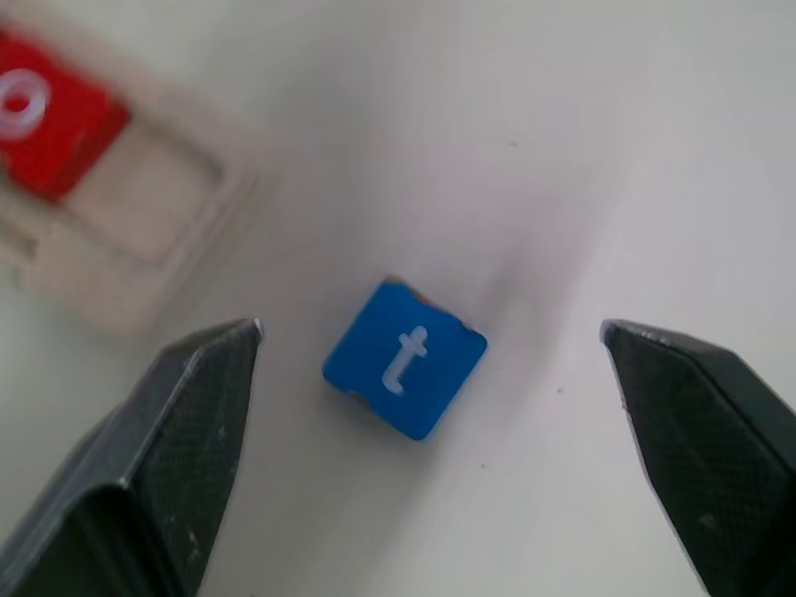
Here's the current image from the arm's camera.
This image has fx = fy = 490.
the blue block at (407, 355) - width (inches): 1.2
